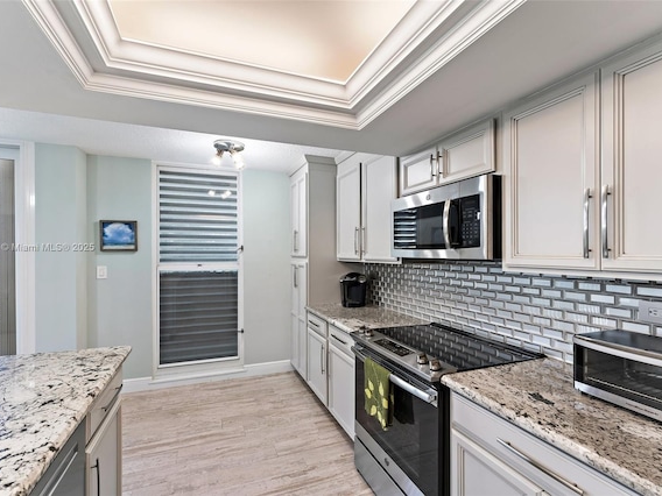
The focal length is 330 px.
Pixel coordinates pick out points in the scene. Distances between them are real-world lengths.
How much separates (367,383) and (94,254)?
298cm

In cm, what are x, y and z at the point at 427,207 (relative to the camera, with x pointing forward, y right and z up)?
(208, 60, 25)

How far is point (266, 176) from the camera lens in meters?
3.94

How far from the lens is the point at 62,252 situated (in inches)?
116

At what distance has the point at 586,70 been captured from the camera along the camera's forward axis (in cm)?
129

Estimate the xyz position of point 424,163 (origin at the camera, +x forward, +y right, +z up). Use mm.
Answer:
(2195, 611, 554)

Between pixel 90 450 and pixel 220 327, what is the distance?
8.75 ft

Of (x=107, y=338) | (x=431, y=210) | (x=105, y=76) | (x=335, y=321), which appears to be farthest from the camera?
(x=107, y=338)

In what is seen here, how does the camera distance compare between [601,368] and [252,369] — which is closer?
[601,368]

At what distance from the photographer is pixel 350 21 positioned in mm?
1557

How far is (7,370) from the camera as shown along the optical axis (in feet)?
4.41

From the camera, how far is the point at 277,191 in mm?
3989

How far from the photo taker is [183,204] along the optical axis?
145 inches

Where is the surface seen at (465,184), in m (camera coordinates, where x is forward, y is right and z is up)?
(1.80, 0.72, 0.34)

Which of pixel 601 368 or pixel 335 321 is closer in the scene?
pixel 601 368

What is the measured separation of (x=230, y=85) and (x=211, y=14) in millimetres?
307

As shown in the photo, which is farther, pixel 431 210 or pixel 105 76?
pixel 431 210

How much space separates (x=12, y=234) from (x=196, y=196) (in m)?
1.65

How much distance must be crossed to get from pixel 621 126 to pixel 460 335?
54.4 inches

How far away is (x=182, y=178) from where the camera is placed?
368 centimetres

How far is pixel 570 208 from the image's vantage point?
1.36 meters

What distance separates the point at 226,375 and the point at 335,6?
11.9ft

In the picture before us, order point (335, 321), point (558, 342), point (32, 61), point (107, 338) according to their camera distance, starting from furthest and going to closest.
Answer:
point (107, 338) → point (335, 321) → point (558, 342) → point (32, 61)
